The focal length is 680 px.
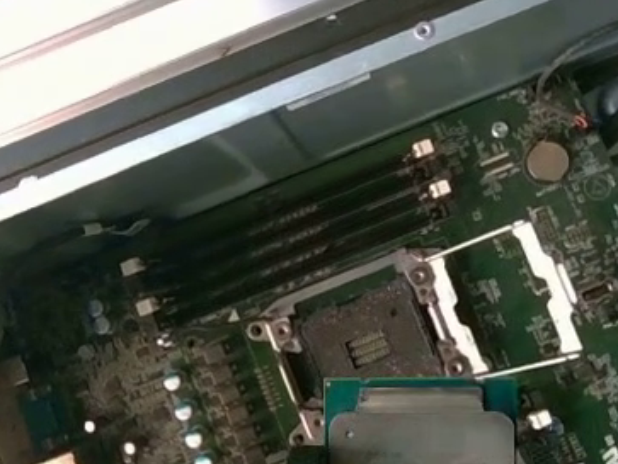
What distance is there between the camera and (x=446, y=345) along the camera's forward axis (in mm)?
316

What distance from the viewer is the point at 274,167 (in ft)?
1.020

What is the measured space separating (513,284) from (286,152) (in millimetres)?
126

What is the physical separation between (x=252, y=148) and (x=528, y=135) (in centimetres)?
14.0

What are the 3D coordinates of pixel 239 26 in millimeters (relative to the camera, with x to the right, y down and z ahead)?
(-37, -110, 364)

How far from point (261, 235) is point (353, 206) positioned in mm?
47

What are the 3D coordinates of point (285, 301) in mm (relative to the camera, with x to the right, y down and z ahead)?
(-11, 33, 330)

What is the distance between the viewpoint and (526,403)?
0.981 feet

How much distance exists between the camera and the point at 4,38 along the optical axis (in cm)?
38.3

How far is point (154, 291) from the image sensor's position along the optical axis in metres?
0.330

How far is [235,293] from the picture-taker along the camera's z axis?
13.14 inches

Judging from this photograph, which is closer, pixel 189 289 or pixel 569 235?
pixel 569 235

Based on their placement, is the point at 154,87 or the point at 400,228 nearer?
the point at 154,87

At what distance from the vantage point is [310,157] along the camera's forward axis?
311 mm

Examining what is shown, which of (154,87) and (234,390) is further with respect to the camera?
(234,390)

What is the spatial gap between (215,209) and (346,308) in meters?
0.080

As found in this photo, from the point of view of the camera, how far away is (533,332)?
0.315 meters

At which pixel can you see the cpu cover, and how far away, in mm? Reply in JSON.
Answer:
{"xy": [521, 293], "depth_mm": 317}
